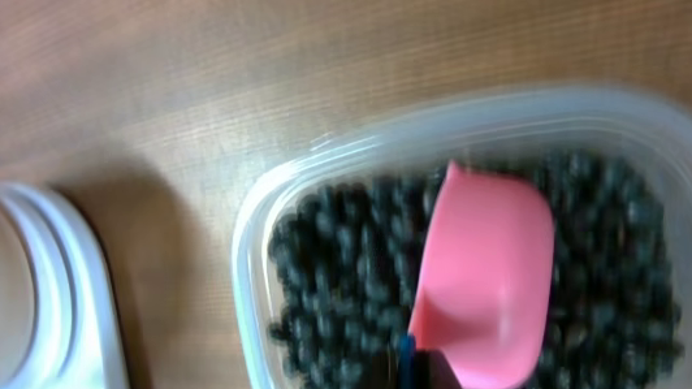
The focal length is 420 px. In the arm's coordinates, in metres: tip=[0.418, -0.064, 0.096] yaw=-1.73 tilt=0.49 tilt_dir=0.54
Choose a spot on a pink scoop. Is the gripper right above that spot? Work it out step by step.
Pink scoop: at (479, 315)
Spot straight below the gripper: (408, 369)
Error right in the picture ≈ 0.010 m
Error up in the picture ≈ 0.005 m
Picture right, in the arm's axes = (cos(yaw), sin(yaw)) = (cos(-1.73), sin(-1.73)) = (-0.159, -0.987)
Picture up, in the arm's axes = (-sin(yaw), cos(yaw)) = (0.987, -0.159)
Move = error right · picture right + error up · picture up = 0.010 · (-0.159, -0.987) + 0.005 · (0.987, -0.159) = (0.003, -0.011) m
New position = tip + move = (0.418, -0.064) + (0.003, -0.011) = (0.421, -0.075) m
Distance to move = √(0.003² + (-0.011)²) = 0.011 m
Lined up (within 0.02 m)? 0.011 < 0.02, so yes
